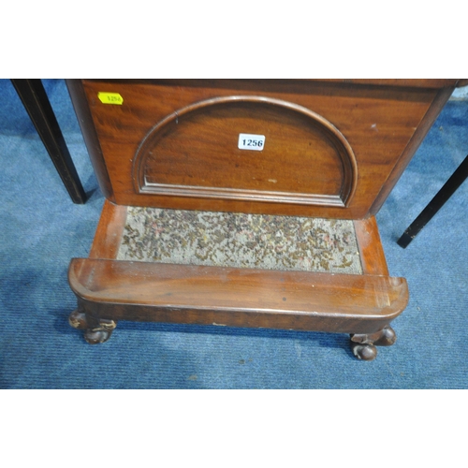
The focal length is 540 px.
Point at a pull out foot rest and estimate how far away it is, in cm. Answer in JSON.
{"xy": [234, 285], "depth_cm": 68.6}
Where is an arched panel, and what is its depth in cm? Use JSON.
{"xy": [246, 153], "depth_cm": 69.6}
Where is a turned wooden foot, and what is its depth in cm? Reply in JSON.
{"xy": [93, 327], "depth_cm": 79.3}
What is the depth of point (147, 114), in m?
0.64
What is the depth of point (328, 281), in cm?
69.7
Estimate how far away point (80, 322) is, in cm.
78.9
